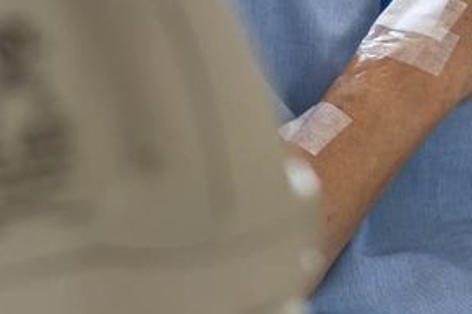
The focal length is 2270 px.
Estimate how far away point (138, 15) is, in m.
0.77
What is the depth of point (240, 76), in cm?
78.6
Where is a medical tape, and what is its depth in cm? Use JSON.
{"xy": [416, 29], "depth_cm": 122.7}
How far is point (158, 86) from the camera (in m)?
0.78
